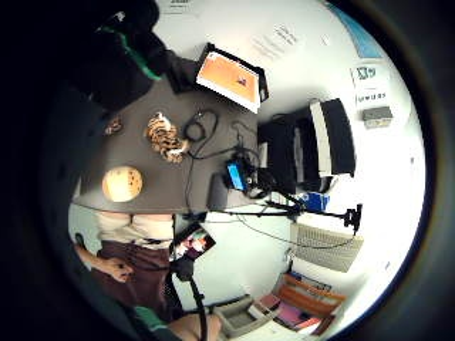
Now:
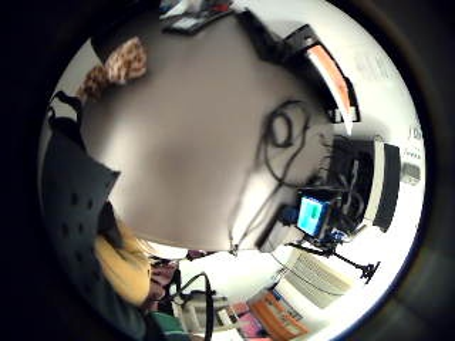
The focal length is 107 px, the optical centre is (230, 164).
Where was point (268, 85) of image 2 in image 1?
[182, 109]
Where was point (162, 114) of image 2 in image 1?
[133, 143]
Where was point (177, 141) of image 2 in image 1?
[142, 154]
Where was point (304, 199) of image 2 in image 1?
[229, 167]
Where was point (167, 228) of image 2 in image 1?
[147, 200]
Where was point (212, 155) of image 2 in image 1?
[159, 155]
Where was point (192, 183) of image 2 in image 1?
[153, 171]
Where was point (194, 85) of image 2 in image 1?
[143, 126]
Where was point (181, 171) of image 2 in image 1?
[147, 166]
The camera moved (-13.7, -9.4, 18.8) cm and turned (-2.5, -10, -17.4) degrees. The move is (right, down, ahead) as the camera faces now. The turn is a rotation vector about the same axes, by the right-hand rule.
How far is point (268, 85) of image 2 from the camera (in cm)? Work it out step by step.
Match in image 1: (182, 109)
Lens distortion: too large to triangulate
Depth ≈ 20.3 cm
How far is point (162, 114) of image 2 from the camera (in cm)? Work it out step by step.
Match in image 1: (133, 143)
Lens distortion: too large to triangulate
Depth ≈ 14.4 cm
